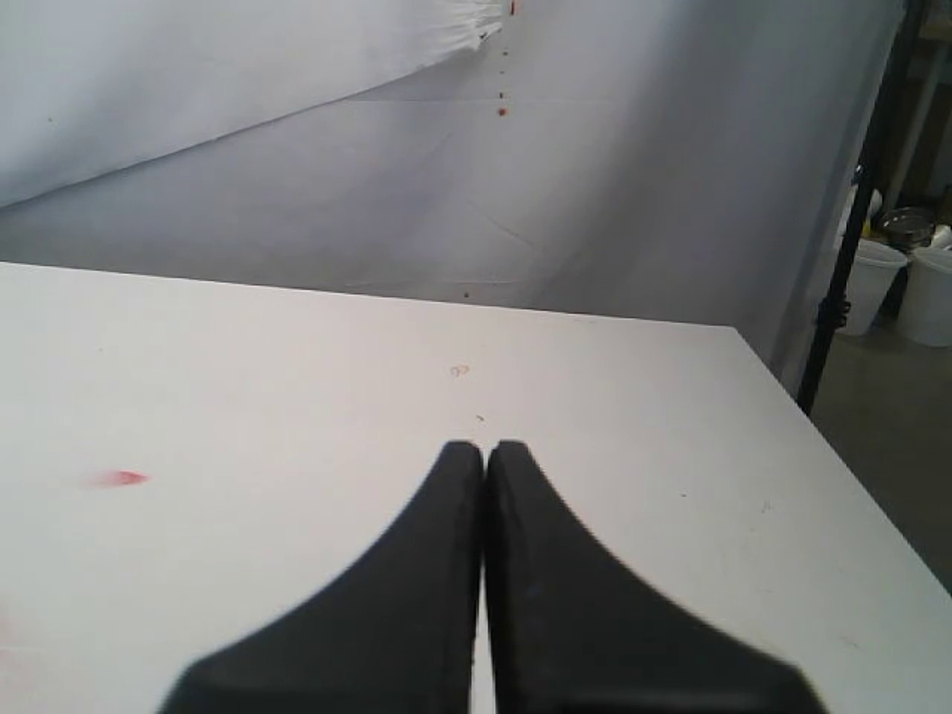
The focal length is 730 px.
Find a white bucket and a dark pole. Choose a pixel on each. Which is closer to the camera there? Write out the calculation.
White bucket: pixel (924, 323), depth ~ 260.7 cm
Dark pole: pixel (830, 316), depth ~ 97.2 cm
Depths: 97.2 < 260.7
Closer: dark pole
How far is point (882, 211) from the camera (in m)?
3.064
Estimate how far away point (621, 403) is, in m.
0.570
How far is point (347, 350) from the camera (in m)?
0.597
